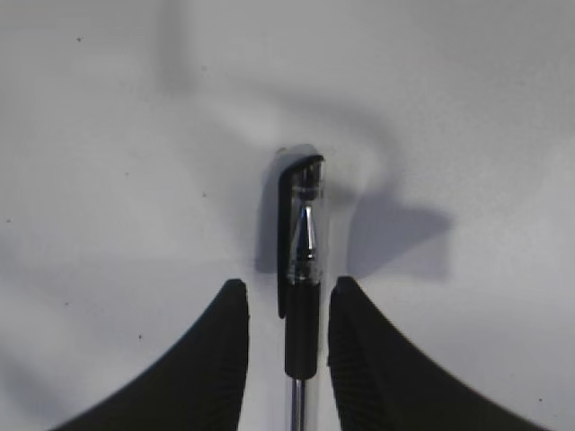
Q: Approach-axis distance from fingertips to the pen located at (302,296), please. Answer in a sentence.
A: The along-axis distance from the fingertips to the pen located at (302,296) works out to 0.7 centimetres.
